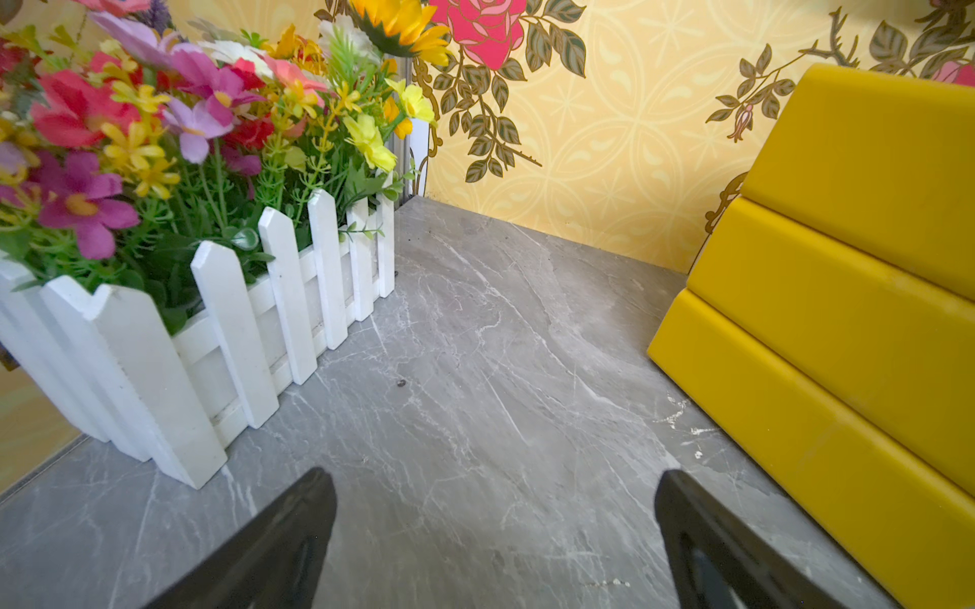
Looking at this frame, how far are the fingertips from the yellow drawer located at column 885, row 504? 247 mm
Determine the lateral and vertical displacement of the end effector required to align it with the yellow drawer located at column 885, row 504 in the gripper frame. 220 mm right; 95 mm down
